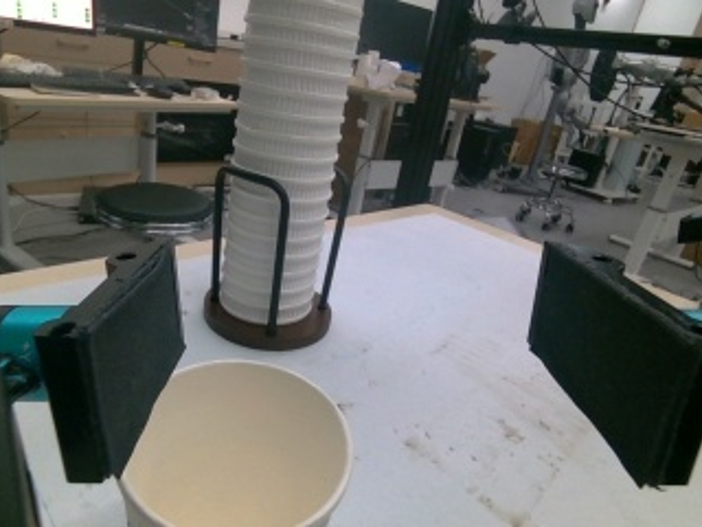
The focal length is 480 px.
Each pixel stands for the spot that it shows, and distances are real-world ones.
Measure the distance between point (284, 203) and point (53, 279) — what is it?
0.768 ft

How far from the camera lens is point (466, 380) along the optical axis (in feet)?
1.228

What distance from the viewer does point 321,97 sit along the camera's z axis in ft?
1.010

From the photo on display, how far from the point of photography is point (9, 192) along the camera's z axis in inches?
83.98

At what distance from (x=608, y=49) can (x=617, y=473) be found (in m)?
1.162

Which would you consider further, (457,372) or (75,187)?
(75,187)

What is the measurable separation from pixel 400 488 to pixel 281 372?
0.410 feet

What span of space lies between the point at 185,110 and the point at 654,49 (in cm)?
128.0

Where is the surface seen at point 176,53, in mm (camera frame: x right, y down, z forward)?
(-927, -1113, 2451)

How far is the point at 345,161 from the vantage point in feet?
9.372

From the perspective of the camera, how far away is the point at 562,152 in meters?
5.024

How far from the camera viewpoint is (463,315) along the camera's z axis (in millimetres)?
476

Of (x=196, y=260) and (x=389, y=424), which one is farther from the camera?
(x=196, y=260)

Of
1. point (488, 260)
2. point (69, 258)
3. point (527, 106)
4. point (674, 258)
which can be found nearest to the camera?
point (488, 260)

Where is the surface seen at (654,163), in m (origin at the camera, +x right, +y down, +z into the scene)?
(3.128, -1.034, 5.147)

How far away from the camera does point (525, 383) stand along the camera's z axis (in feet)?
1.269

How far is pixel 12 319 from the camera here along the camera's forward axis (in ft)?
0.245
